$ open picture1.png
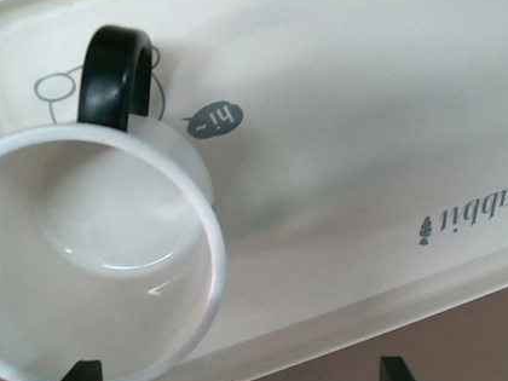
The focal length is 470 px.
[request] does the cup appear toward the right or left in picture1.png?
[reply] left
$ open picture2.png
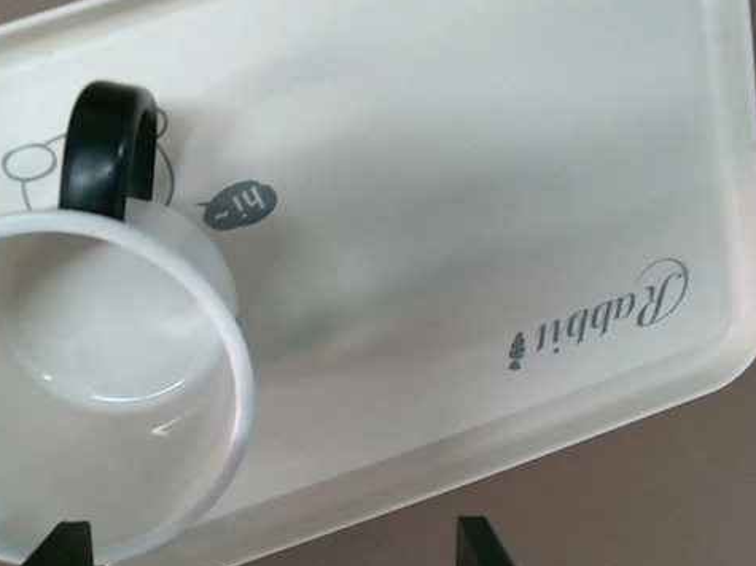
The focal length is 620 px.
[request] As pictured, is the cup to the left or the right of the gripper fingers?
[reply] left
